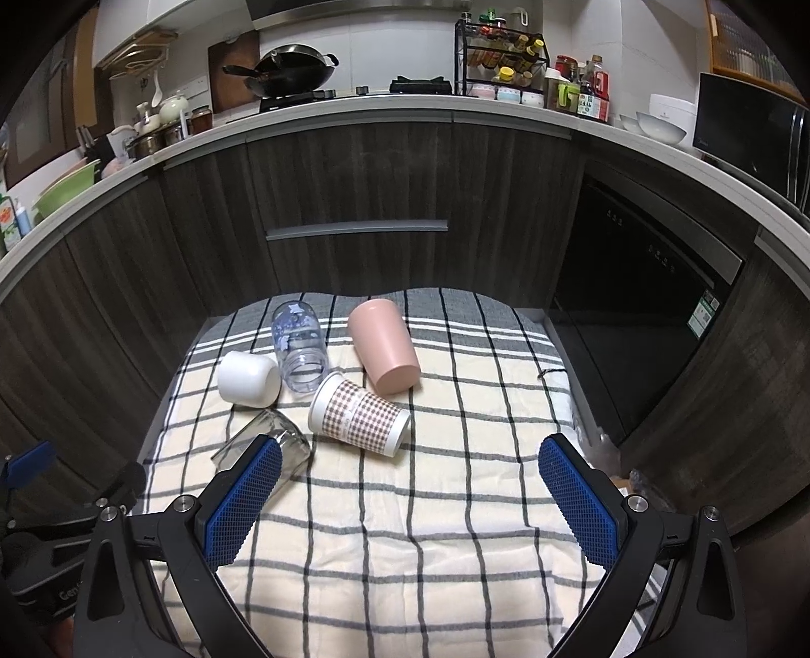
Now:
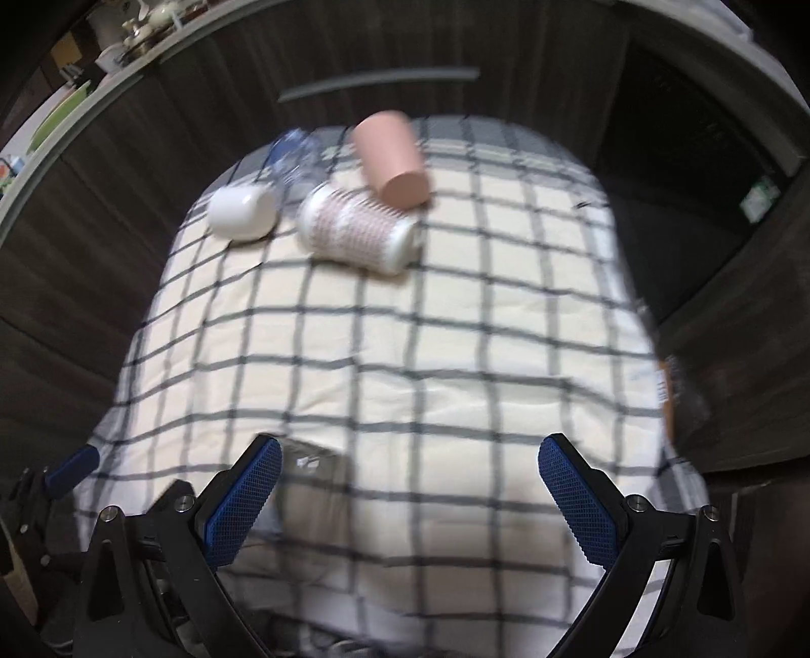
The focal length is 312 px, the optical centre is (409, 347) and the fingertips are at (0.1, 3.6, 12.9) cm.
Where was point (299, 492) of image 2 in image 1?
[323, 629]
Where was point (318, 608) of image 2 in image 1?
out of view
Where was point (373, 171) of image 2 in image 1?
[370, 360]
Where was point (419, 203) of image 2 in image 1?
[409, 387]
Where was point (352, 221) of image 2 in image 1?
[359, 415]
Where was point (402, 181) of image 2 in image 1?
[396, 373]
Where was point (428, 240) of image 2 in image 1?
[418, 422]
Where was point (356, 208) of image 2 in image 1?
[361, 403]
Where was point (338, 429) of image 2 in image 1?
[354, 582]
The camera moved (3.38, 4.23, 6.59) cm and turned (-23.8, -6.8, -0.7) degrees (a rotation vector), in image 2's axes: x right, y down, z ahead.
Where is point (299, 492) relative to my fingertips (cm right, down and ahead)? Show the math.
Match in image 1: (323, 629)
Lens distortion: too large to triangulate
Estimated depth ≈ 21.7 cm
Right of the camera ≈ -8.7 cm
Down from the camera ≈ 11.5 cm
Offset = (right, down, depth) − fingertips = (-8.7, 11.5, 21.7) − (0.1, 3.6, 12.9) = (-8.8, 7.9, 8.8) cm
Is that point where the fingertips would close? no
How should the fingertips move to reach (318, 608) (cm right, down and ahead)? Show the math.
Match in image 1: out of view, so can't triangulate
Estimated depth ≈ 17.8 cm
Right of the camera ≈ -7.4 cm
Down from the camera ≈ 21.2 cm
Offset = (right, down, depth) − fingertips = (-7.4, 21.2, 17.8) − (0.1, 3.6, 12.9) = (-7.5, 17.6, 4.9) cm
Is that point where the fingertips would close? no
